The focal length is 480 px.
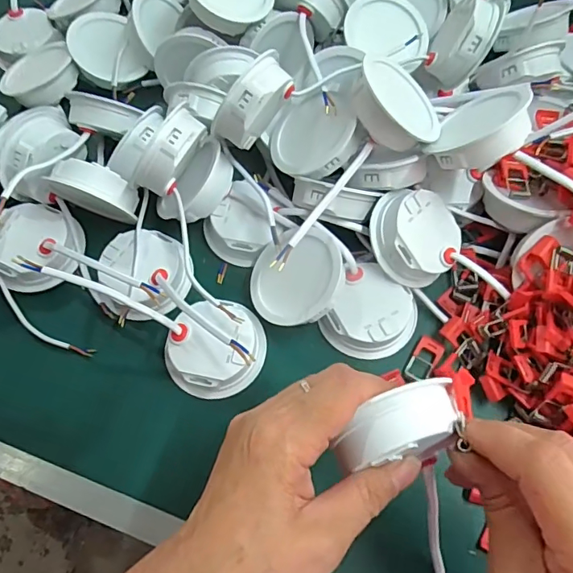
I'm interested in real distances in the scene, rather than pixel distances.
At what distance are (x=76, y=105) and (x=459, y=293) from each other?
0.329 m

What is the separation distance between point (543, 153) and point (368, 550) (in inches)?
11.77

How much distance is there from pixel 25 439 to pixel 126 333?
0.317 feet

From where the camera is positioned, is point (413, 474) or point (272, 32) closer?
point (413, 474)

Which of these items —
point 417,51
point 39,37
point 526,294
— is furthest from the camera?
point 39,37

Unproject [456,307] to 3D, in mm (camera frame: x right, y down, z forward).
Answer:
(125, 15, 355)

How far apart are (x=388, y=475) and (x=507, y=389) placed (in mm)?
147

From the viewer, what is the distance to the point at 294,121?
0.362 m

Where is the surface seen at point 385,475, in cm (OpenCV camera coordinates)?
(4.4, 8.5, 21.7)

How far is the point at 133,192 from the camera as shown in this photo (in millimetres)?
361

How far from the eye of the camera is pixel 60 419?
0.336 meters

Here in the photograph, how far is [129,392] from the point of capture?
1.119ft

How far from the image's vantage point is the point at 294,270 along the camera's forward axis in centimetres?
34.6

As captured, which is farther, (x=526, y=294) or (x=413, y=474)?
(x=526, y=294)

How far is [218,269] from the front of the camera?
379mm

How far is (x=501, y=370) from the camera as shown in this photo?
33.0cm

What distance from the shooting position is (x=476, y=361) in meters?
0.338

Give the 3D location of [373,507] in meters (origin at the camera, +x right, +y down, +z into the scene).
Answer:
(0.038, 0.096, 0.210)

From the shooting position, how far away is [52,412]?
33.9 cm

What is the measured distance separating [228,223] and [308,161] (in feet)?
0.252

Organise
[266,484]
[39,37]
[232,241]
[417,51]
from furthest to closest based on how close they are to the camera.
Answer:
[39,37] → [417,51] → [232,241] → [266,484]

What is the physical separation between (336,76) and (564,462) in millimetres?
283

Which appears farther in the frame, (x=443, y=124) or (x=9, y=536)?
(x=9, y=536)
